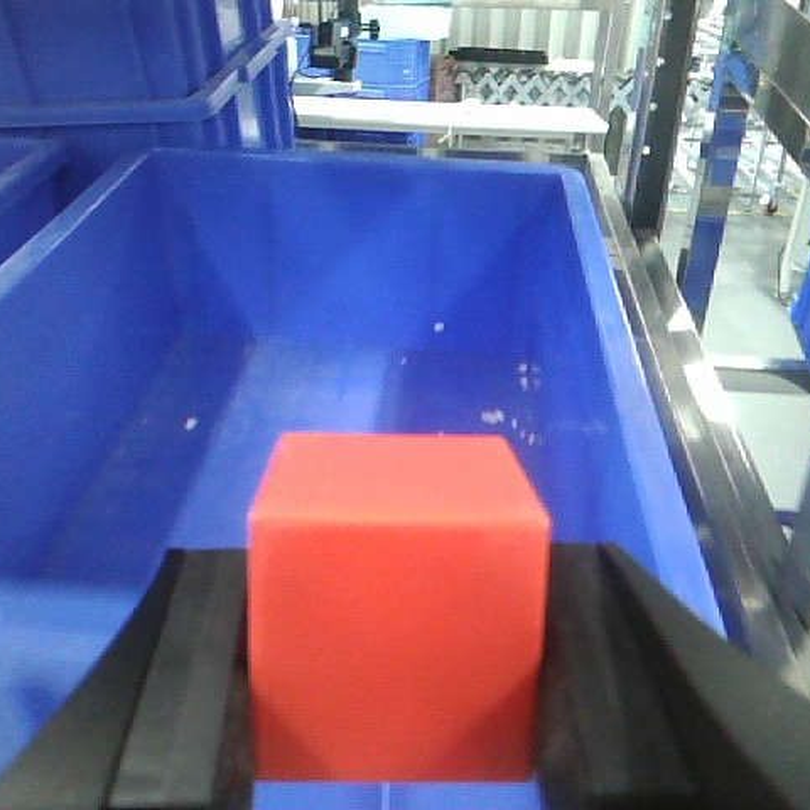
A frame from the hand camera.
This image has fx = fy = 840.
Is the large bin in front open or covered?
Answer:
Open at the top
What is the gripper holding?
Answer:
The gripper is holding a red block.
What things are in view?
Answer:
Red block, black gripper fingers, blue bins, metal frame, white board
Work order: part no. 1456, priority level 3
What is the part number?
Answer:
The part number is 1456.
